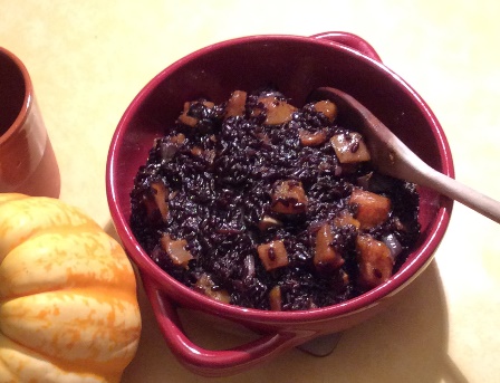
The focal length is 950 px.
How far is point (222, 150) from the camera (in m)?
0.652
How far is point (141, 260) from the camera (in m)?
0.598
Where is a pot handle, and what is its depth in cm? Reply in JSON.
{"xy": [210, 356], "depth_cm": 57.8}
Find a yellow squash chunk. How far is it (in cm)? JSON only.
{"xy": [277, 111], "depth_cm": 67.0}
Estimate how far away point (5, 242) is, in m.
0.577
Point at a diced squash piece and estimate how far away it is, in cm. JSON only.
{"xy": [373, 261], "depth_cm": 60.0}
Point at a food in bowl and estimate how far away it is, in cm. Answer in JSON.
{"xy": [271, 206], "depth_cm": 62.3}
